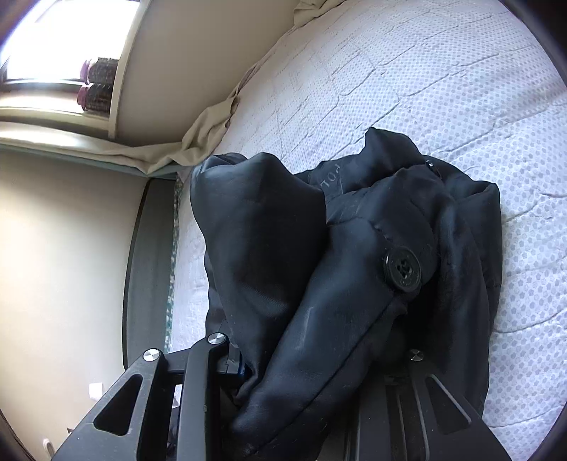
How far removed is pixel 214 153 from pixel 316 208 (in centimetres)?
73.6

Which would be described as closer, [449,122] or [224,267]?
[224,267]

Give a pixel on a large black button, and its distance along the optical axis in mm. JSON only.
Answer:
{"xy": [402, 268], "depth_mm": 67}

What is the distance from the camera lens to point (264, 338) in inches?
2.80

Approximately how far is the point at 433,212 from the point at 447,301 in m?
0.045

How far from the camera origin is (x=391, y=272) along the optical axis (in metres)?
0.065

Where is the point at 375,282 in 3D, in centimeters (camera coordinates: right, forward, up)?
(3.1, 6.7, -1.3)

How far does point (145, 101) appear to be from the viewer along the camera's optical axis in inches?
26.16

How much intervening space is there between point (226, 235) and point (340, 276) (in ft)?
0.136

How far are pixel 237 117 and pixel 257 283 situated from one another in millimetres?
686

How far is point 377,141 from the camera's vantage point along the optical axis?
118 mm

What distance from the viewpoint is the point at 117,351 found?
749mm

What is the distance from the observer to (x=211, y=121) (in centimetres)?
70.2

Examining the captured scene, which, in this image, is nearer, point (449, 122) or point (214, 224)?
point (214, 224)

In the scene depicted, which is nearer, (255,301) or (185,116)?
(255,301)

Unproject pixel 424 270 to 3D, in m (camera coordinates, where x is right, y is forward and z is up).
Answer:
(0.058, 0.074, -0.011)

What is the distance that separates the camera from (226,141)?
630mm

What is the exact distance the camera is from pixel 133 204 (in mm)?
1021

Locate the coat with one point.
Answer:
(319, 266)
